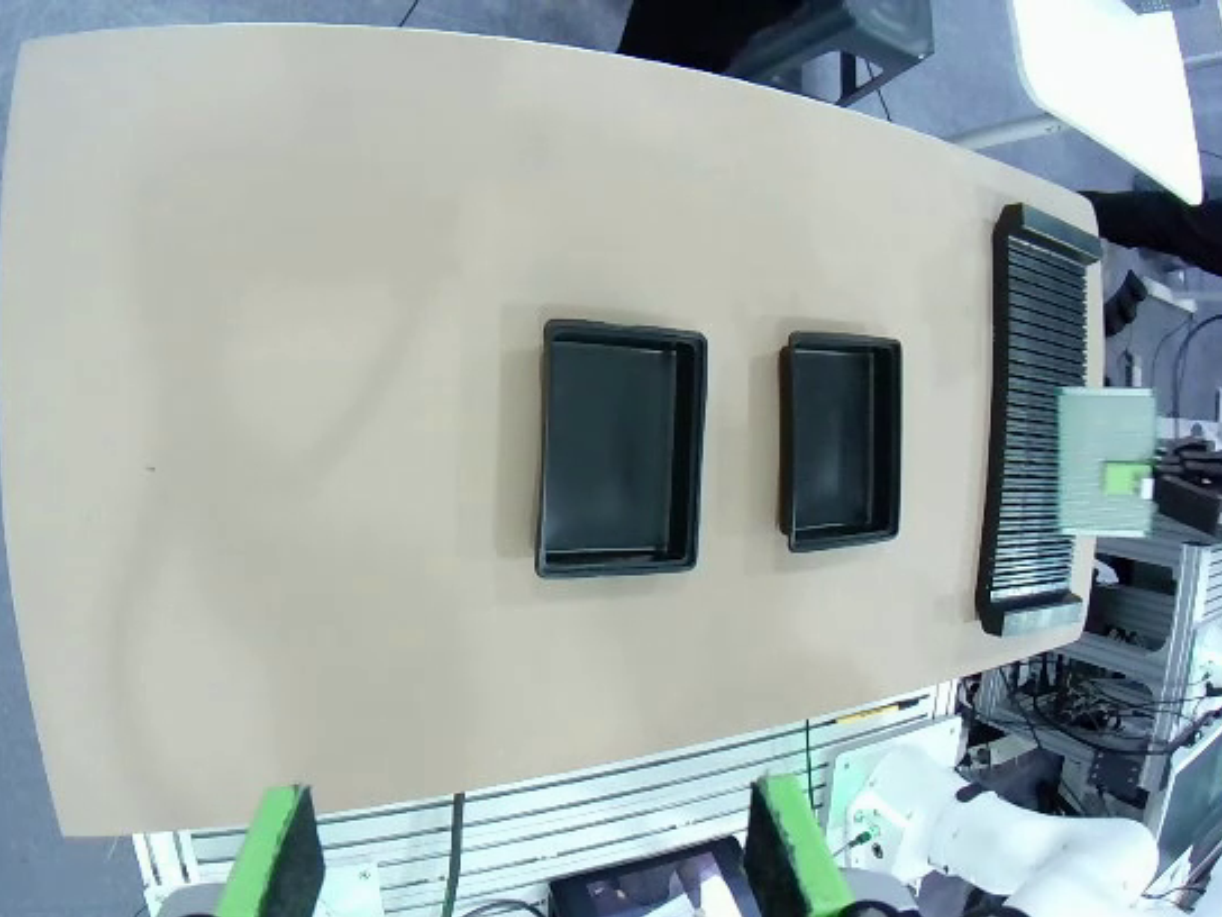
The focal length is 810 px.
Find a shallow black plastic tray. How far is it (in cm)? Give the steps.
Position in the image: (625, 387)
Edges: (616, 574), (626, 327)
Apparent size = √((626 − 616)² + (574 − 327)²) = 247 px
True size ≈ 18.9 cm
Depth = focal length × true size ÷ apparent size = 810 × 18.9 ÷ 247 = 62.0 cm
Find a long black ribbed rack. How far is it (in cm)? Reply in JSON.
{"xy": [1043, 257], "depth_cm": 75.9}
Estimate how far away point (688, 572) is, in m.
0.644
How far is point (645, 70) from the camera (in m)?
0.584
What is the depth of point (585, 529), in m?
0.635
